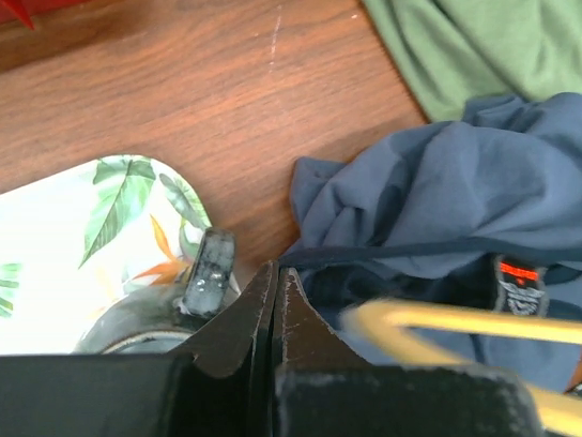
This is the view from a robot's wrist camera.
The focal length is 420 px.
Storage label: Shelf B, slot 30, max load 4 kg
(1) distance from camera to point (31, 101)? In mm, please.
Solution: 244 millimeters
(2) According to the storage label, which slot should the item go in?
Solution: The item should go in slot 30.
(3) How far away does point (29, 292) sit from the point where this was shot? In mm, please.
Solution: 245 millimeters
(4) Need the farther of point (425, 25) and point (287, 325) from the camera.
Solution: Point (425, 25)
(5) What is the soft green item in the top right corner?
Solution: A piece of green cloth
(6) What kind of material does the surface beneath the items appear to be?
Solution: The surface appears to be brown wood with a visible grain.
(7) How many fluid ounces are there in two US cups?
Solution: There are 16 US fluid ounces in two US cups.
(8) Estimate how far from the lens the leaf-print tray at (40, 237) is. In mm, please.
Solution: 244 millimeters
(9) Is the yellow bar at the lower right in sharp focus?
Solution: No, the yellow bar is blurry.
